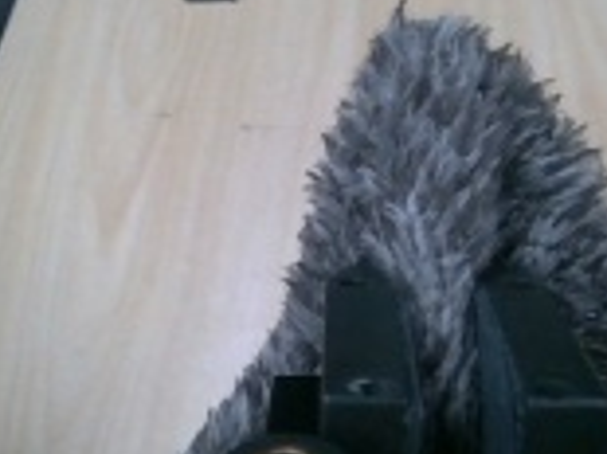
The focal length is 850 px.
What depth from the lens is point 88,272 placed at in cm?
28.5

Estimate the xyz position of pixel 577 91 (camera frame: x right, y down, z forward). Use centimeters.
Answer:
(9.3, -4.5, 28.5)

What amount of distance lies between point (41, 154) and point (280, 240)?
10.0cm

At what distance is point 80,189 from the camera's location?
30.4 cm

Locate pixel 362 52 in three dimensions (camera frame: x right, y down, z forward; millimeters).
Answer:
(22, -63, 313)

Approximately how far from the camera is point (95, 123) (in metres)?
0.319

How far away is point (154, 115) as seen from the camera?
0.316m

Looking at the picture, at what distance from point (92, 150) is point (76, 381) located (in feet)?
0.293

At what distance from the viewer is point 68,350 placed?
0.886 ft

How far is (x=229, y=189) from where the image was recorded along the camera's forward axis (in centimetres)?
29.2

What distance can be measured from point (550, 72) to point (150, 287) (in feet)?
0.504

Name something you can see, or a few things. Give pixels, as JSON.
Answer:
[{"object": "grey furry fabric", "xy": [534, 209]}]

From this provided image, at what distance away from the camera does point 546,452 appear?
71 millimetres

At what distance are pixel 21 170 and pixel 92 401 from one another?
0.099 m

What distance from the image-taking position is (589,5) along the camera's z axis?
0.305 m
